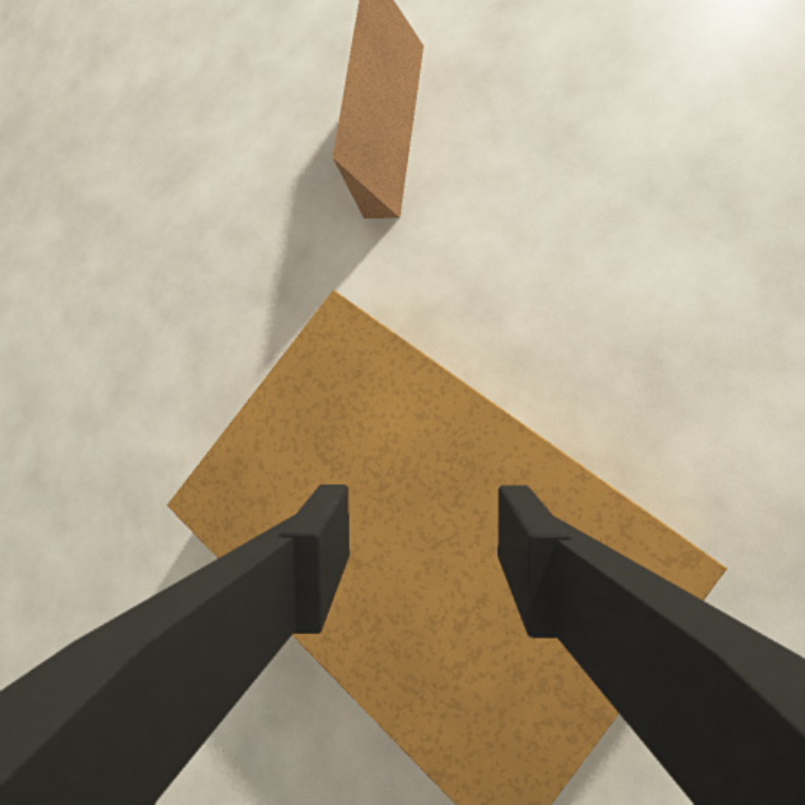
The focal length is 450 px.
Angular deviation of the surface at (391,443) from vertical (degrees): 90°
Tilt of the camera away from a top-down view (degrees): 16°
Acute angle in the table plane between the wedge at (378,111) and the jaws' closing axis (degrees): 83°
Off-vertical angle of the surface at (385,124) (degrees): 23°
